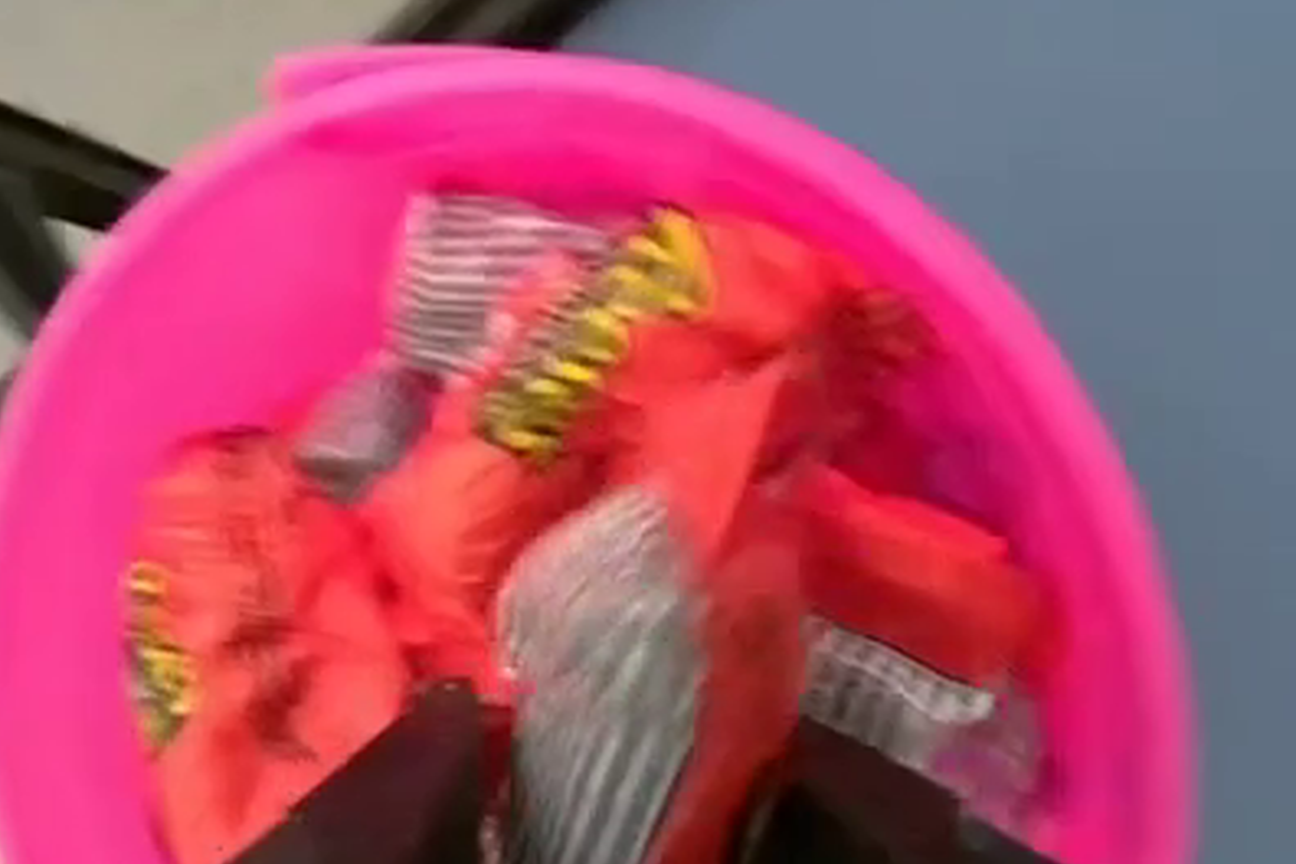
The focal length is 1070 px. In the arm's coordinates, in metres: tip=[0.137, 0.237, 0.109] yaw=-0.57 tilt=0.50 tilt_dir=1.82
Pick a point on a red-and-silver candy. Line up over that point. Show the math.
Red-and-silver candy: pixel (633, 731)
Where the gripper would land: (590, 744)
Error right in the picture ≈ 0.011 m
Error up in the picture ≈ 0.006 m
Picture right, in the arm's axes = (cos(yaw), sin(yaw)) = (cos(-0.57), sin(-0.57)) = (0.842, -0.540)
Picture up, in the arm's axes = (-sin(yaw), cos(yaw)) = (0.540, 0.842)
Move = error right × picture right + error up × picture up = 0.011 × (0.842, -0.540) + 0.006 × (0.540, 0.842) = (0.013, -0.001) m
New position = tip + move = (0.137, 0.237) + (0.013, -0.001) = (0.150, 0.236) m
Length of the move = √(0.013² + (-0.001)²) = 0.013 m
Lined up already (within 0.02 m)? 0.013 < 0.02, so yes
